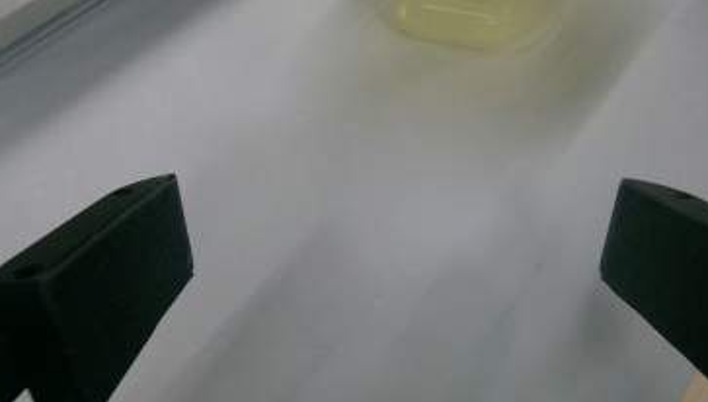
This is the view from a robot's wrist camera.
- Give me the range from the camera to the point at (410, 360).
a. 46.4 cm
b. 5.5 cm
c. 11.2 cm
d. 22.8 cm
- c
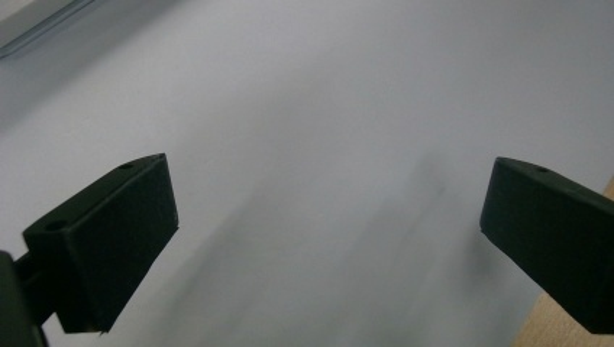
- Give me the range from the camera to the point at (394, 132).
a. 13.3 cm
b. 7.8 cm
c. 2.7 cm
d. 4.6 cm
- a
